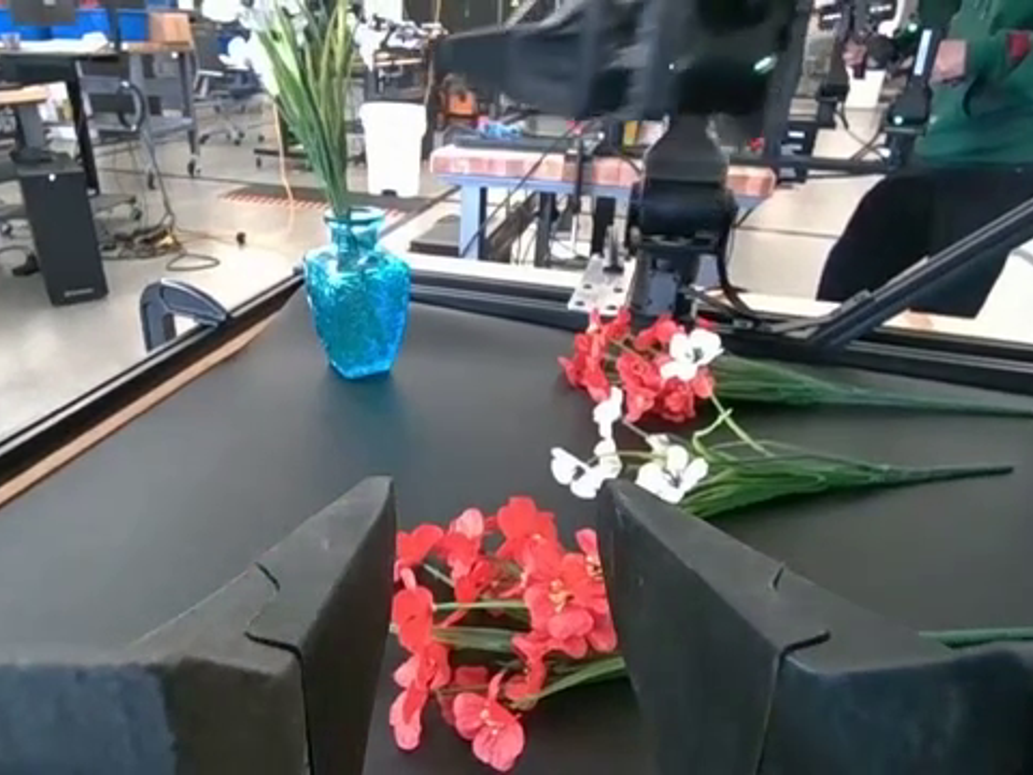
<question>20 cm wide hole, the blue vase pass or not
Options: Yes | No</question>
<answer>Yes</answer>
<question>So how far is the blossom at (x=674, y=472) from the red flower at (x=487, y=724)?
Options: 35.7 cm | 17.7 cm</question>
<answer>17.7 cm</answer>
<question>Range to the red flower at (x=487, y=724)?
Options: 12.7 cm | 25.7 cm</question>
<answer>25.7 cm</answer>
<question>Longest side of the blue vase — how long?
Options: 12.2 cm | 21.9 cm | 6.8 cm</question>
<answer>12.2 cm</answer>
